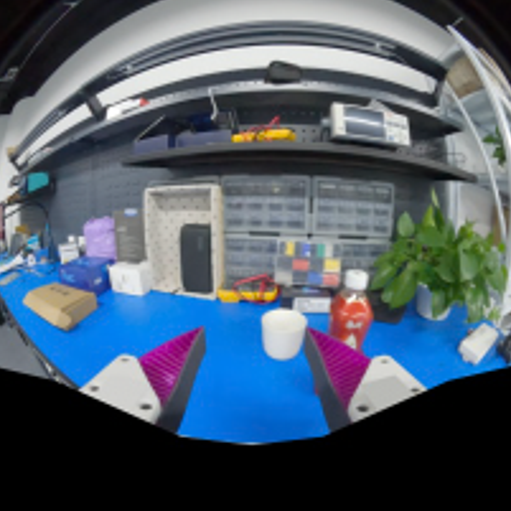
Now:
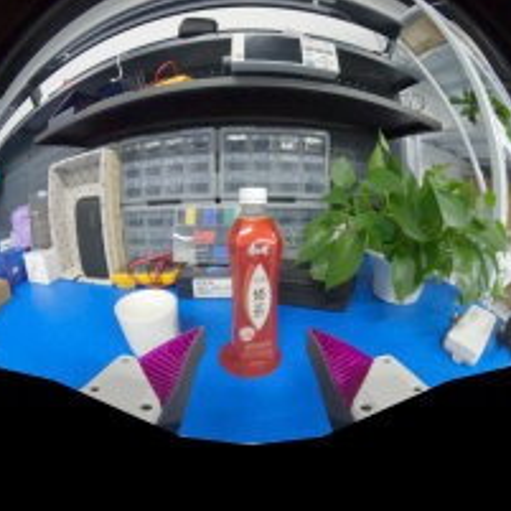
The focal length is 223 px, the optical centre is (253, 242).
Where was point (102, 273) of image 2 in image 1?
[205, 289]
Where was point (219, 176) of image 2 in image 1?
[312, 216]
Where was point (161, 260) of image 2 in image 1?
[261, 281]
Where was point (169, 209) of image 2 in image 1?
[268, 240]
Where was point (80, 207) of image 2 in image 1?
[185, 232]
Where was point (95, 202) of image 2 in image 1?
[205, 230]
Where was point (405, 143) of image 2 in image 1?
[448, 184]
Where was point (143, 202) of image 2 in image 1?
[245, 231]
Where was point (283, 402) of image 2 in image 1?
hidden
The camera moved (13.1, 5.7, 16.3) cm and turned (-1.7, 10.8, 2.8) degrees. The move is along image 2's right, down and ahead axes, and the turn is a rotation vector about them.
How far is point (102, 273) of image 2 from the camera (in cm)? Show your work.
Match in image 1: (205, 289)
Lens distortion: too large to triangulate
Depth by eye ≈ 49.7 cm
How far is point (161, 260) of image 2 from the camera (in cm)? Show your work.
Match in image 1: (261, 281)
Lens distortion: too large to triangulate
Depth by eye ≈ 52.7 cm
